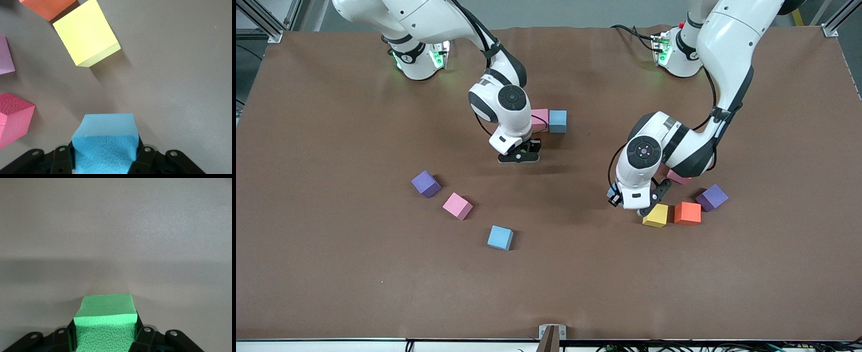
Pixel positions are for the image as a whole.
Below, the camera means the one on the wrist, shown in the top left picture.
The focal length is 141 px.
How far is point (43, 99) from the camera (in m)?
0.25
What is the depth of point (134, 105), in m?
0.24
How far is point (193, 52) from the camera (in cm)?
21.9
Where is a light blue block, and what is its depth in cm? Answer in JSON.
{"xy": [105, 143], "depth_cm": 11.5}
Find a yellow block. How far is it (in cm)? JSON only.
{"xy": [87, 32], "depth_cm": 17.1}
